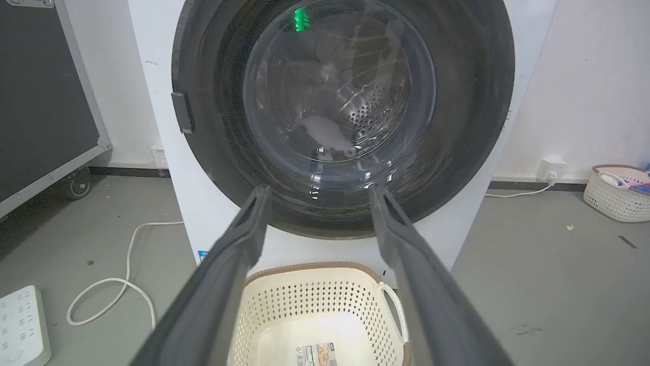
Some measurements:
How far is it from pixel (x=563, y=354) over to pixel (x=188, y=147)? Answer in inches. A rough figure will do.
36 inches
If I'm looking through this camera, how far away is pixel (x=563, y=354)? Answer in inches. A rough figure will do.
20 inches
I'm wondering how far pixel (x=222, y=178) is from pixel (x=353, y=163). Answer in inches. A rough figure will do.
10 inches
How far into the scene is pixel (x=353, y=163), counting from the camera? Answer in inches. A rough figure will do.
19 inches
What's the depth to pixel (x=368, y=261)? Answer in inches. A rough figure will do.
23 inches
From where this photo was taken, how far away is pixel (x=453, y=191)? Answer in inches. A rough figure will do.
17 inches
